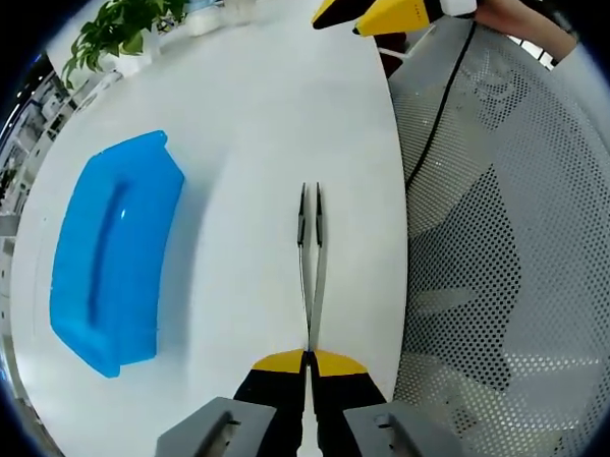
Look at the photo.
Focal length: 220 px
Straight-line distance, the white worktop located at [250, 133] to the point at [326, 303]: 16.1 cm.
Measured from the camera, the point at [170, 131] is 19.5 cm away.
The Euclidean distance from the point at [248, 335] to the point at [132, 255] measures 9.3 cm.
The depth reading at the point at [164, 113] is 21.2 cm.
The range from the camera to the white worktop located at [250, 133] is 18.3 cm.
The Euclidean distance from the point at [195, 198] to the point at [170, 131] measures 11.6 cm.
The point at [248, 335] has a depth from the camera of 12.2 cm.
